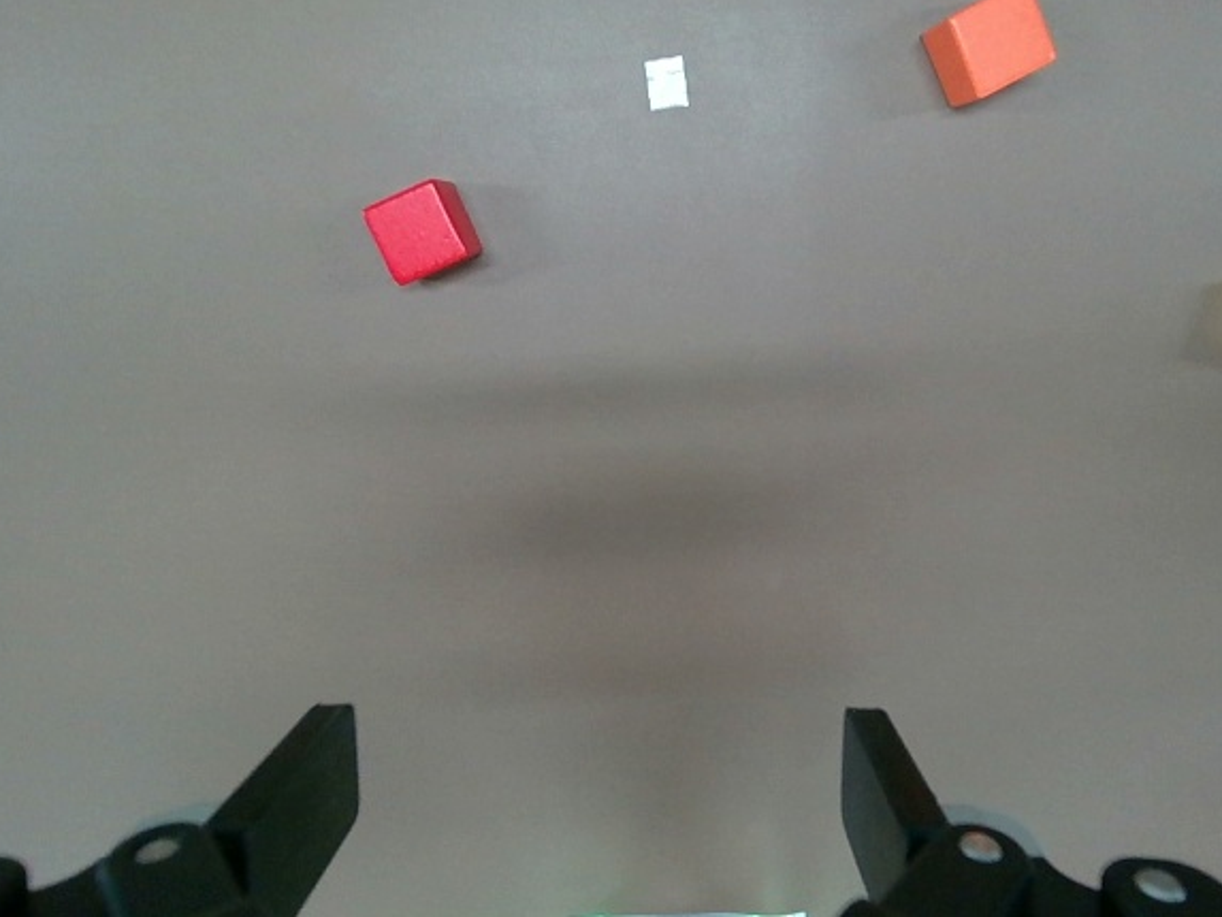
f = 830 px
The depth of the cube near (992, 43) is 18.7 in.
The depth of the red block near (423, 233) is 19.4 in.
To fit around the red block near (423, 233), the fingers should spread 2.3 in.
